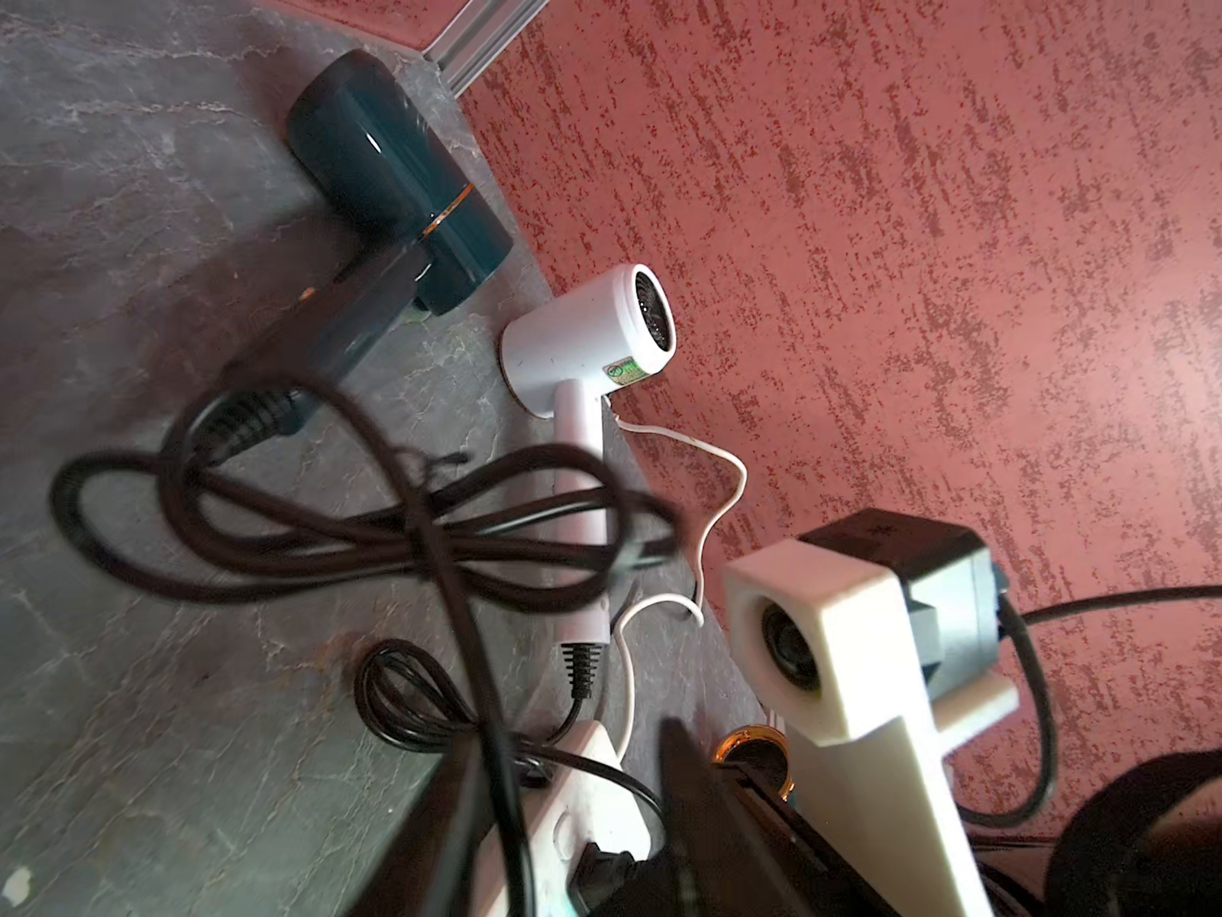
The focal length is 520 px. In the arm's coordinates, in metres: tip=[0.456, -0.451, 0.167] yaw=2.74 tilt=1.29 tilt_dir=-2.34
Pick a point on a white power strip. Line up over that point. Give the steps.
White power strip: pixel (583, 810)
Going straight down, the gripper lands at: (214, 799)
Gap right in the picture ≈ 0.167 m
Gap up in the picture ≈ 0.006 m (as if seen from straight overhead; perspective puts the point's pixel below the landing spot)
Picture right, in the arm's axes = (cos(yaw), sin(yaw)) = (cos(2.74), sin(2.74)) = (-0.920, 0.391)
Picture up, in the arm's axes = (-sin(yaw), cos(yaw)) = (-0.391, -0.920)
Move = gap right × picture right + gap up × picture up = 0.167 × (-0.920, 0.391) + 0.006 × (-0.391, -0.920) = (-0.156, 0.060) m
Goal = tip + move = (0.456, -0.451) + (-0.156, 0.060) = (0.300, -0.391) m
Length of the move = √((-0.156)² + 0.060²) = 0.167 m
Already lined up (within 0.02 m)? 0.167 ≥ 0.02, so no
